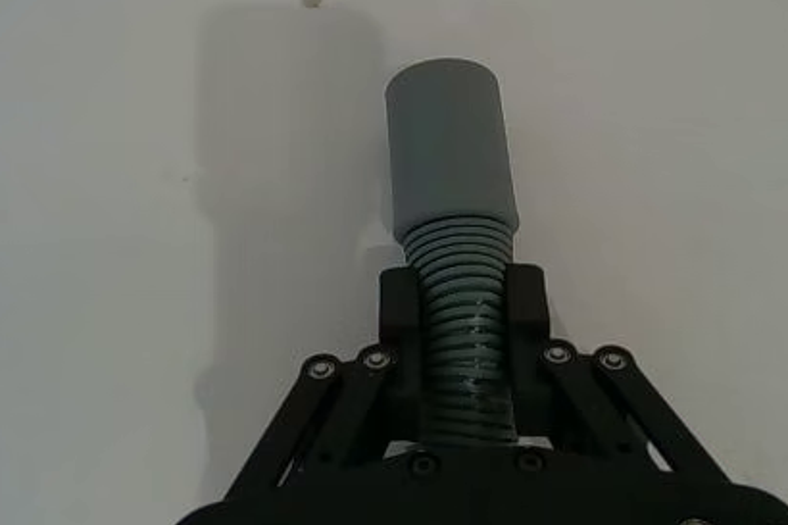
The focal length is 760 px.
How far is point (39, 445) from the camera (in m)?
0.172
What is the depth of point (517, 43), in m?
0.207
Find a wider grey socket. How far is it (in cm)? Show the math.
Location: (446, 129)
Edges: (388, 151), (507, 141)
Span in pixels = sqrt((507 - 388)^2 + (151 - 141)^2) = 119 px
Physical span ≈ 2.8 cm
Distance from the camera = focal length * physical span / span in pixels = 760 * 2.8 / 119 = 17.9 cm
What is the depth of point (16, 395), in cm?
17.5
